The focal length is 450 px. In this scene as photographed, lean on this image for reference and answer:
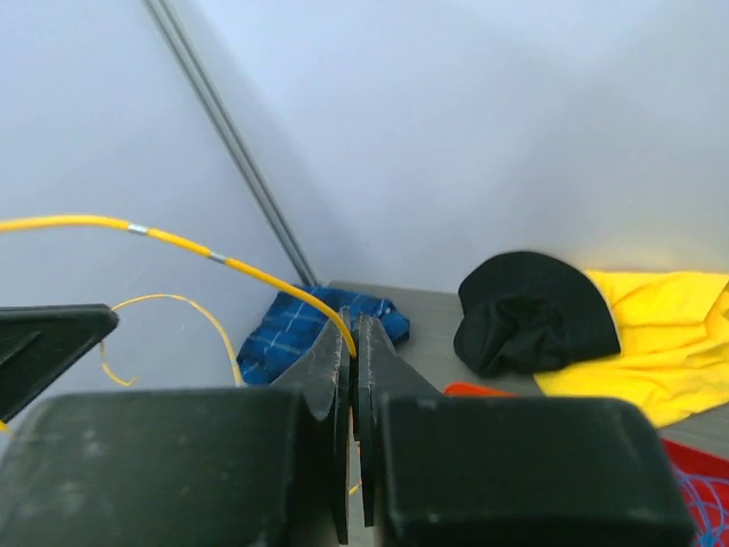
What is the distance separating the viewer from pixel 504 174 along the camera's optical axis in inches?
25.78

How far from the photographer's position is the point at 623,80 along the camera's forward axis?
49.9 cm

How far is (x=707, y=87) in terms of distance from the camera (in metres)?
0.466

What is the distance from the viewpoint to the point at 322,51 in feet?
2.178

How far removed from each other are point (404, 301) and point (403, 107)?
0.399 metres

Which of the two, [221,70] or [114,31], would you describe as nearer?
[114,31]

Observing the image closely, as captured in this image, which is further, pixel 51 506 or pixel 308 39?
pixel 308 39

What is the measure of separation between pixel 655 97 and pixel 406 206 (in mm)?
399

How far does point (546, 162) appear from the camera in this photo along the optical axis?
610mm

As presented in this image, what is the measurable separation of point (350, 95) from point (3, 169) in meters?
0.493

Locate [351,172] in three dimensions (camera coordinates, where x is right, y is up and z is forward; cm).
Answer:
(-2.7, 18.0, 80.3)

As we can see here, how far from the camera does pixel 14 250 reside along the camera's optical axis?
61.4 cm

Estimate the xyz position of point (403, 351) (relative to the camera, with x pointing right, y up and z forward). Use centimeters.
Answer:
(6.8, -14.3, 81.5)

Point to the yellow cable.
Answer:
[262,274]

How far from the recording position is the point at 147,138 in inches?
29.51

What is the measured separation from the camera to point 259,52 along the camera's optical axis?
721 millimetres

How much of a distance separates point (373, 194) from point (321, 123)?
152 mm

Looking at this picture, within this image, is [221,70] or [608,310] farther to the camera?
[221,70]
